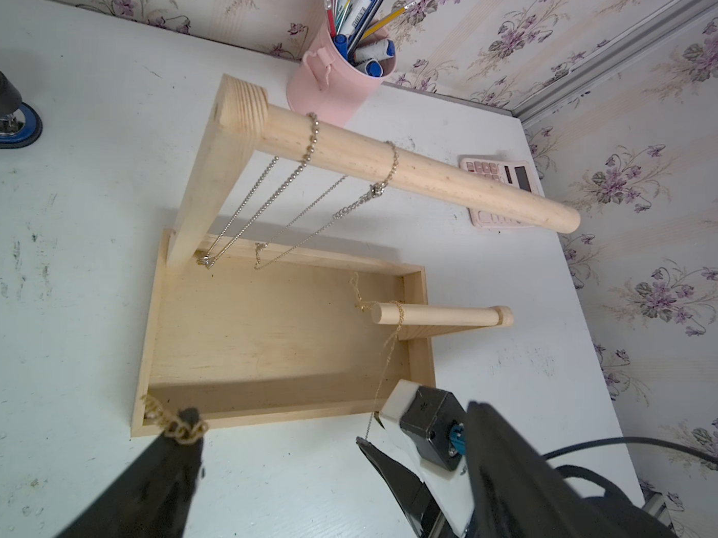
> Break down the path from the hand to the tall post near 205,191 into its three gripper-frame parts. (Unit: metres) Just the number. Count right and up and forward as positive.
[-0.062, 0.030, 0.088]
> Should the hand be moved left or right to match up with the jewelry display stand near 269,334?
left
> how much further does the gripper need to advance to be level with the jewelry display stand near 269,334
(Unit: metres) Just the number.
0.204
